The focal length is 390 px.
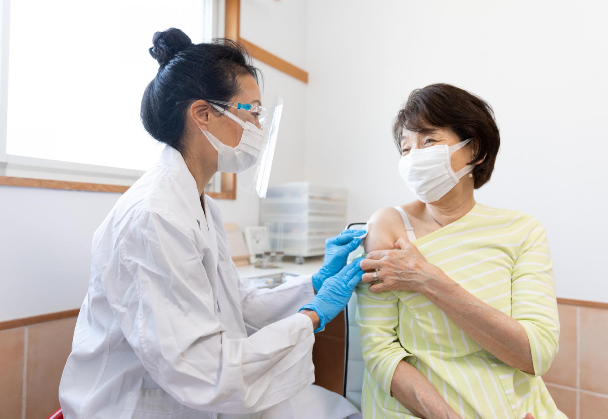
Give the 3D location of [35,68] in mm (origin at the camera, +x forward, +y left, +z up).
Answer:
(1469, 1022, 538)

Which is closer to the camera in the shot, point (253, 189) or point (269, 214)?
point (253, 189)

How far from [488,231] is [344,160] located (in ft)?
4.90

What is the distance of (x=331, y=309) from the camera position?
1.12m

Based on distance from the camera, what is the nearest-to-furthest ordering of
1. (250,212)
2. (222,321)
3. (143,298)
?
(143,298) → (222,321) → (250,212)

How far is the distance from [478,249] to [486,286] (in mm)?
106

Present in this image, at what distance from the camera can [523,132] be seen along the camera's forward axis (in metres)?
1.85

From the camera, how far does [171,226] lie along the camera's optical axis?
885 millimetres

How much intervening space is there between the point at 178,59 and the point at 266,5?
1587mm

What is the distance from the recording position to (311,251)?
2326 mm

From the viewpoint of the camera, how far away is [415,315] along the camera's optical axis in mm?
1069

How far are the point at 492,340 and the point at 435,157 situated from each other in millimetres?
518

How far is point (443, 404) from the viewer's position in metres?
0.96

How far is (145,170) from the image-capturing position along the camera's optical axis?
173 centimetres

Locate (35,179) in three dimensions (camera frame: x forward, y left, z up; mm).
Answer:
(1329, 927, 103)

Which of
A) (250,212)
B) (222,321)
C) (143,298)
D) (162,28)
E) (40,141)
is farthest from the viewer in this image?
(250,212)

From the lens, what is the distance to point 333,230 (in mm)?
2484

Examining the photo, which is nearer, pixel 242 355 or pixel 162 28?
pixel 242 355

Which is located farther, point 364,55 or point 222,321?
point 364,55

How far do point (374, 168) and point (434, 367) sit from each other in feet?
5.09

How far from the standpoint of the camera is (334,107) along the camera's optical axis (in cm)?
261

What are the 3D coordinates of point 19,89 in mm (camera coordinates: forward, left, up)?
(1420, 1049, 443)

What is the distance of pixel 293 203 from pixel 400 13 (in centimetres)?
131
